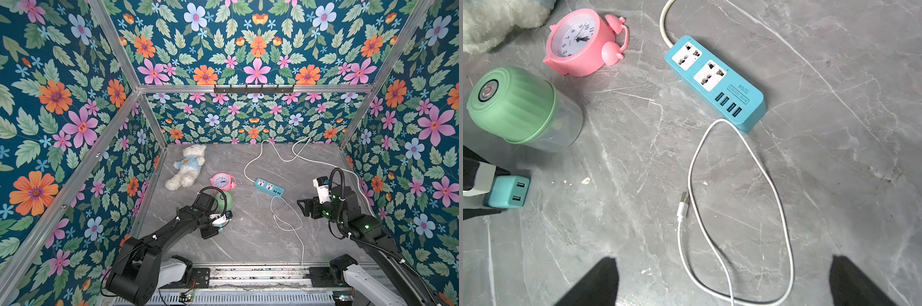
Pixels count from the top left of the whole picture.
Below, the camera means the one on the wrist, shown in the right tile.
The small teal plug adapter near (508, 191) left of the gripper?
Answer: Yes
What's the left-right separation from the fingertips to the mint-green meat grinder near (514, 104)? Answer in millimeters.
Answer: 247 mm to the left
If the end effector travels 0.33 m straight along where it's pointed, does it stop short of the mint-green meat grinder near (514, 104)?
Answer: No
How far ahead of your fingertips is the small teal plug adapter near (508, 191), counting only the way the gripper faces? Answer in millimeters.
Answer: 217 mm
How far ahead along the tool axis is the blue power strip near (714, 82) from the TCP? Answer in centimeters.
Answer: 25.3 cm
